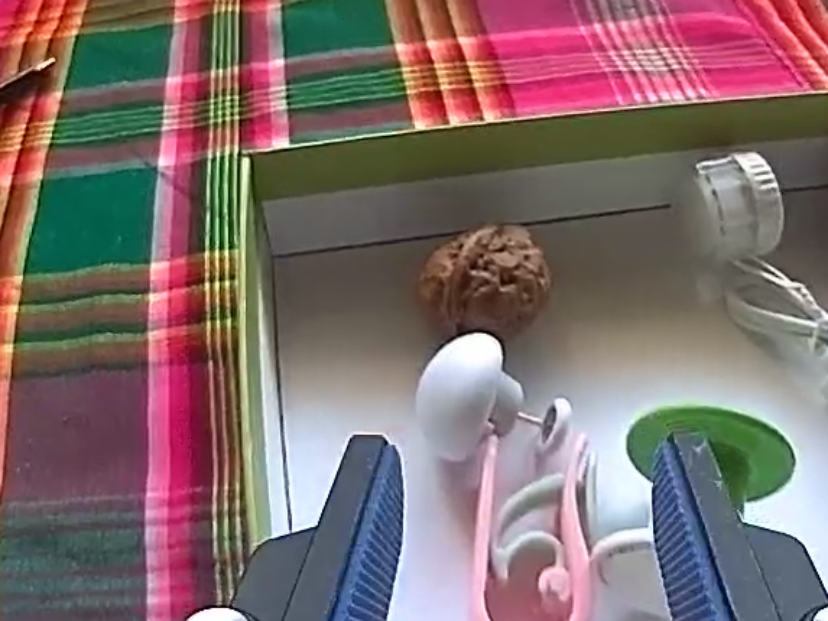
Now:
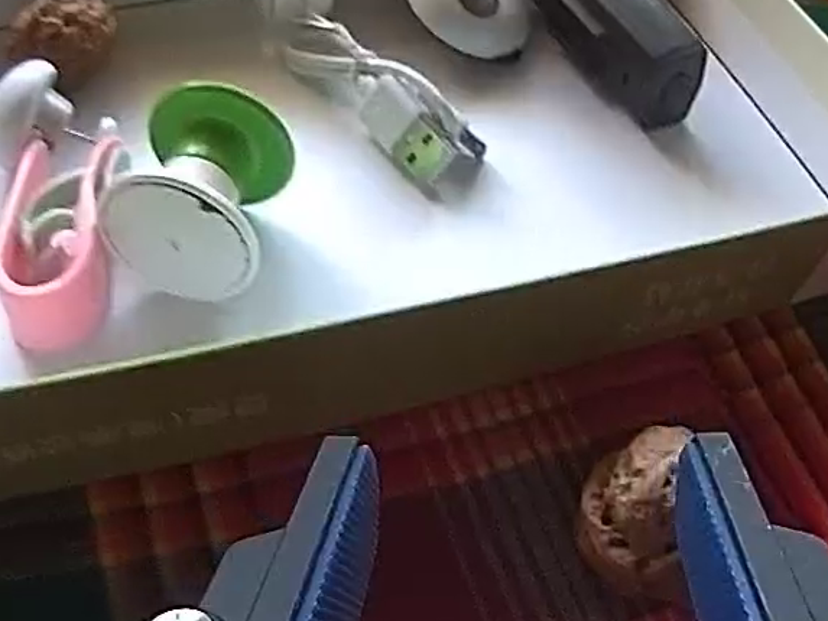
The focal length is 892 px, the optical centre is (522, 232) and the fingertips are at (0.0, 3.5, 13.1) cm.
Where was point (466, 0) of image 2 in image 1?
out of view
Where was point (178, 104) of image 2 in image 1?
[676, 420]
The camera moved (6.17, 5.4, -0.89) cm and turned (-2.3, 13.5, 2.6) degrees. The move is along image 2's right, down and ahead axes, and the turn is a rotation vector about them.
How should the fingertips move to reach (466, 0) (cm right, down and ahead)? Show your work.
Match in image 1: out of view, so can't triangulate
Estimated depth ≈ 23.1 cm
Right of the camera ≈ -1.5 cm
Down from the camera ≈ -6.2 cm
Offset = (right, down, depth) − fingertips = (-1.5, -6.2, 23.1) − (0.0, 3.5, 13.1) = (-1.5, -9.7, 10.0) cm
Between the fingers? no
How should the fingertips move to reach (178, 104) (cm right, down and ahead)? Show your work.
Match in image 1: (676, 420)
Lens distortion: too large to triangulate
Estimated depth ≈ 17.2 cm
Right of the camera ≈ -7.1 cm
Down from the camera ≈ -2.6 cm
Offset = (right, down, depth) − fingertips = (-7.1, -2.6, 17.2) − (0.0, 3.5, 13.1) = (-7.1, -6.1, 4.1) cm
Between the fingers? no
